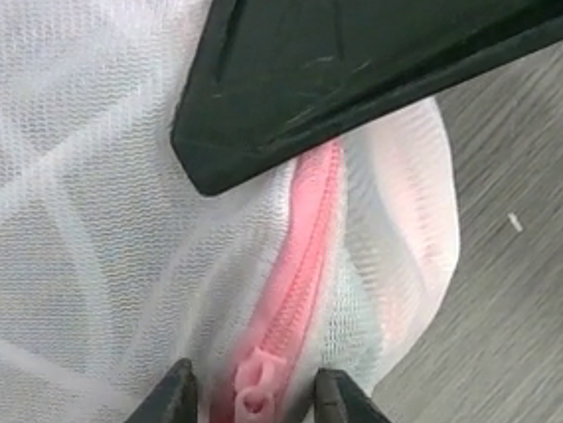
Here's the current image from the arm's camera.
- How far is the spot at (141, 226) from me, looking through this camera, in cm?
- About 13.7 cm.
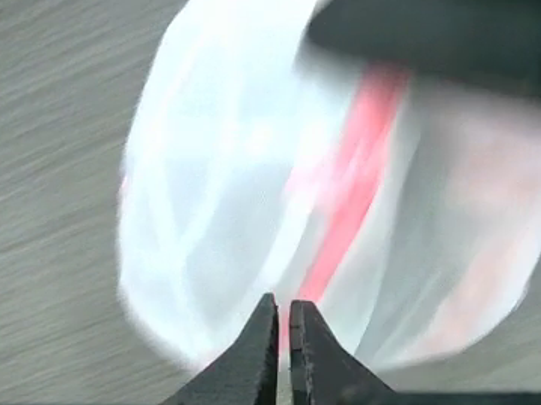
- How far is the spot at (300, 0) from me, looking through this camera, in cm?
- About 16.7 cm.
